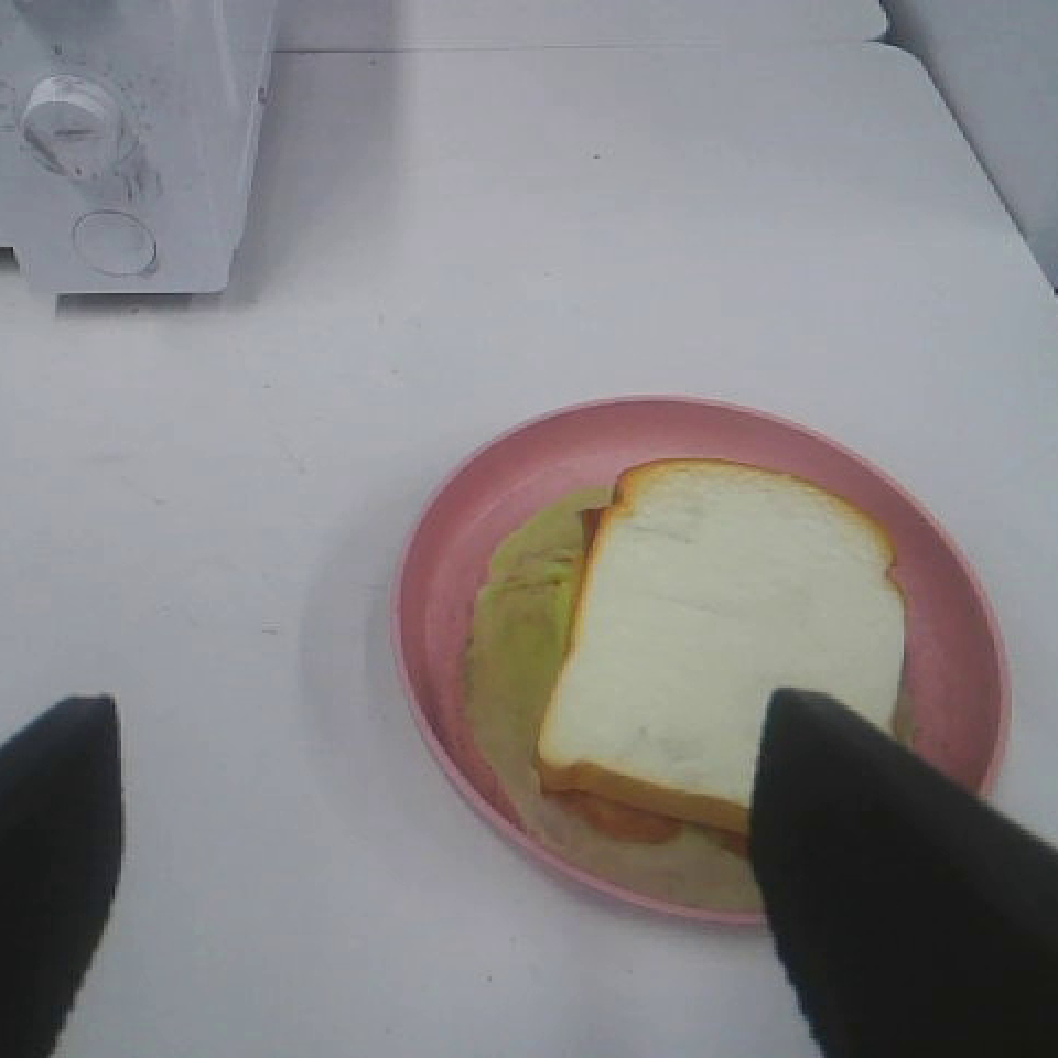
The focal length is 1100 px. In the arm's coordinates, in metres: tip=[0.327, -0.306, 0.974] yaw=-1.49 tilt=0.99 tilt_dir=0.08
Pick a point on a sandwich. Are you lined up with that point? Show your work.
Sandwich: pixel (728, 629)
Going straight down, the gripper lands: below the picture
Gap right in the picture ≈ 0.101 m
Gap up in the picture ≈ 0.126 m
Picture right, in the arm's axes = (cos(yaw), sin(yaw)) = (cos(-1.49), sin(-1.49)) = (0.081, -0.997)
Picture up, in the arm's axes = (-sin(yaw), cos(yaw)) = (0.997, 0.081)
Move = gap right × picture right + gap up × picture up = 0.101 × (0.081, -0.997) + 0.126 × (0.997, 0.081) = (0.134, -0.090) m
Target = tip + move = (0.327, -0.306) + (0.134, -0.090) = (0.461, -0.396) m
Distance to move = √(0.134² + (-0.090)²) = 0.161 m
Lined up (within 0.02 m)? 0.161 ≥ 0.02, so no
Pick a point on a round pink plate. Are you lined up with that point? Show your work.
Round pink plate: pixel (444, 554)
Going straight down, the gripper lands: below the picture
Gap right in the picture ≈ 0.009 m
Gap up in the picture ≈ 0.179 m
Picture right, in the arm's axes = (cos(yaw), sin(yaw)) = (cos(-1.49), sin(-1.49)) = (0.081, -0.997)
Picture up, in the arm's axes = (-sin(yaw), cos(yaw)) = (0.997, 0.081)
Move = gap right × picture right + gap up × picture up = 0.009 × (0.081, -0.997) + 0.179 × (0.997, 0.081) = (0.179, 0.006) m
Target = tip + move = (0.327, -0.306) + (0.179, 0.006) = (0.506, -0.300) m
Distance to move = √(0.179² + 0.006²) = 0.179 m
Lined up (within 0.02 m)? 0.179 ≥ 0.02, so no
